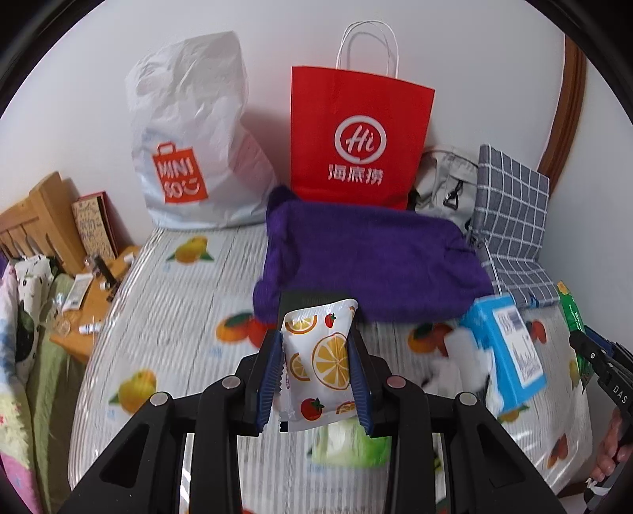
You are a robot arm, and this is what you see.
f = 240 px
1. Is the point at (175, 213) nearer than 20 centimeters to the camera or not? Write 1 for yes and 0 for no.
0
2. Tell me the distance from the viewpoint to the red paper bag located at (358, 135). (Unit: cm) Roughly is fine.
Roughly 34 centimeters.
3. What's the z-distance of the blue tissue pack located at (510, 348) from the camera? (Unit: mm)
Roughly 221 millimeters.
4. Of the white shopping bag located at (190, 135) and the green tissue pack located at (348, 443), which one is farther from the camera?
I think the white shopping bag.
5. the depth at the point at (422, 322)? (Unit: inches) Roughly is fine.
The depth is 12 inches.
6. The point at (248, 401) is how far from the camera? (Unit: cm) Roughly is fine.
7 centimeters from the camera.
